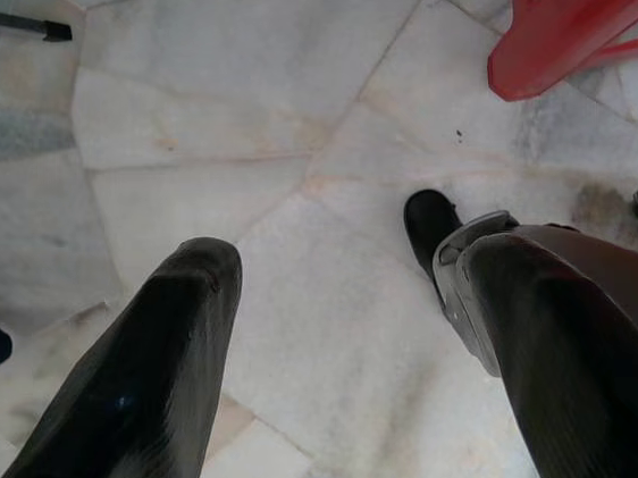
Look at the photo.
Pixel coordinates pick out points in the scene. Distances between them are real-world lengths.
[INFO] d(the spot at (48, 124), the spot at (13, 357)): 36.9 centimeters
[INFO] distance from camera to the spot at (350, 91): 62.3 centimeters
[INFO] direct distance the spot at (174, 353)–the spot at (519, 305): 5.7 centimeters
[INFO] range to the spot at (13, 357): 73.6 centimeters
